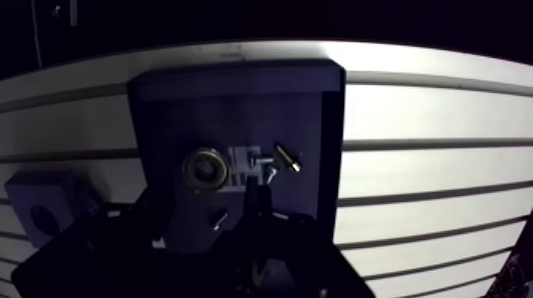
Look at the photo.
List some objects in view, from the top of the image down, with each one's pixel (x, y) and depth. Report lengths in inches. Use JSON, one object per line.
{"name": "metal bolt", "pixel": [254, 159], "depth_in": 8.2}
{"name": "metal bolt", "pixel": [293, 166], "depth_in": 8.0}
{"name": "brass metal ring", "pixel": [204, 169], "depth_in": 8.3}
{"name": "dark block with hole", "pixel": [45, 204], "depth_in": 8.1}

